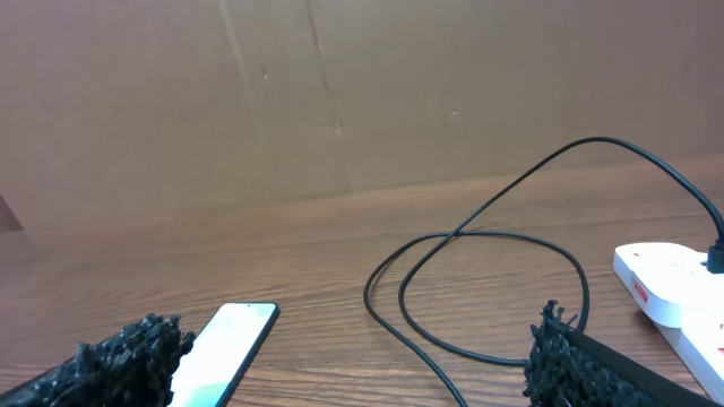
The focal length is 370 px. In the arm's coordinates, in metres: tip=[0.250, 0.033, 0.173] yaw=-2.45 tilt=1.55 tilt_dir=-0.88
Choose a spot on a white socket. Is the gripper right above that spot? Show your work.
White socket: pixel (668, 277)
Going straight down, the gripper lands: below the picture
Error right in the picture: about 0.204 m
Error up in the picture: about 0.147 m
Picture right, in the arm's axes = (cos(yaw), sin(yaw)) = (cos(-2.45), sin(-2.45)) = (-0.770, -0.638)
Picture up, in the arm's axes = (-sin(yaw), cos(yaw)) = (0.638, -0.770)
Move = error right * picture right + error up * picture up = 0.204 * (-0.770, -0.638) + 0.147 * (0.638, -0.770) = (-0.063, -0.243) m
Goal = tip + move = (0.250, 0.033) + (-0.063, -0.243) = (0.187, -0.210) m
Length of the move = sqrt((-0.063)^2 + (-0.243)^2) = 0.251 m
Lined up (within 0.02 m)? 0.251 >= 0.02, so no
